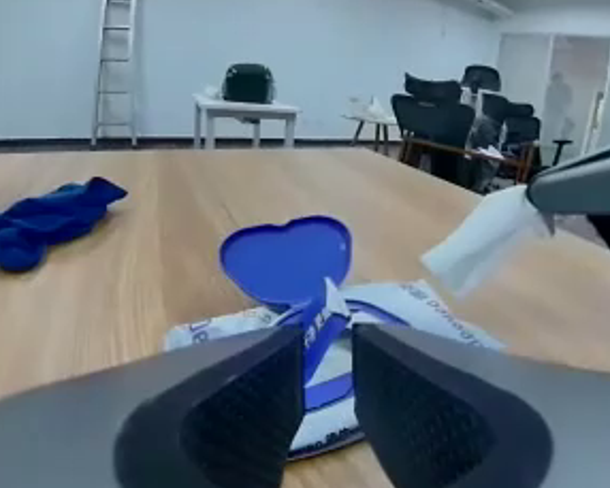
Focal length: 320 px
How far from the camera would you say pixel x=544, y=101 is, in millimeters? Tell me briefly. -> The camera sees pixel x=544, y=101 at a depth of 4245 millimeters.
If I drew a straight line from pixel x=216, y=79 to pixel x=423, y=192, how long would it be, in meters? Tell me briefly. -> A straight line from pixel x=216, y=79 to pixel x=423, y=192 would be 3.753 meters long.
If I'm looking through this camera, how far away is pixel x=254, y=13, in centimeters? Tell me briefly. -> From the viewpoint of this photo, pixel x=254, y=13 is 329.2 centimeters away.
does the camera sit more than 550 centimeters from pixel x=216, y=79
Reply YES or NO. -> NO.
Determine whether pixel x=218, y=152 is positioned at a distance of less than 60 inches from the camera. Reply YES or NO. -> YES.
